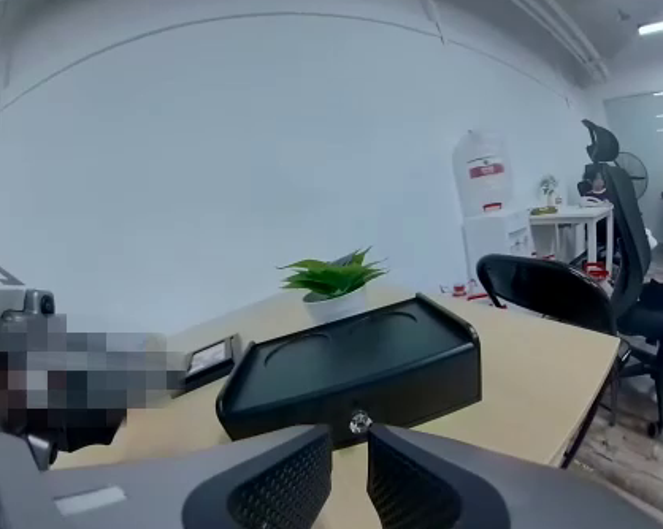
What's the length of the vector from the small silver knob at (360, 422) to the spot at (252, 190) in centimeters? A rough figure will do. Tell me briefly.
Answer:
Around 97 cm, point to point.
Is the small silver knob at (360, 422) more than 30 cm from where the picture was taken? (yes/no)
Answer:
no
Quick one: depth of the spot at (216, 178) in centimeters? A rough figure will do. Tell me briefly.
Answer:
About 92 cm from the camera.
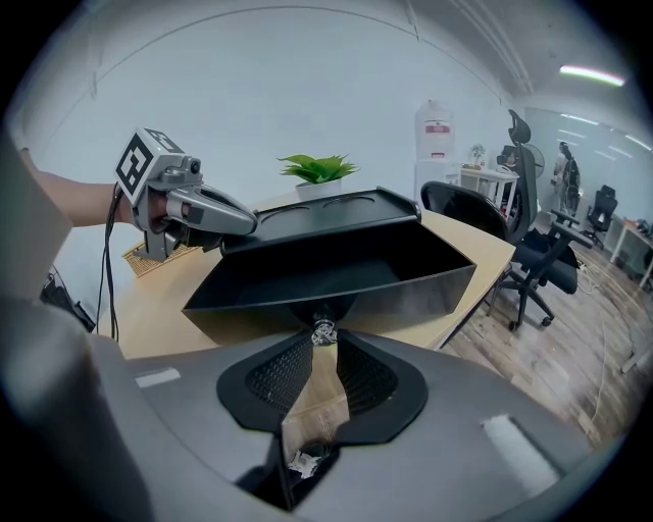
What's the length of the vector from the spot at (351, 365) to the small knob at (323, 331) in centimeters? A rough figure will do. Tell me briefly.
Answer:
Around 3 cm, point to point.
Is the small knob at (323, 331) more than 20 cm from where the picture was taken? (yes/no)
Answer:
no
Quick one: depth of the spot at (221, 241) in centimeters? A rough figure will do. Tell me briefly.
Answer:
About 17 cm from the camera.
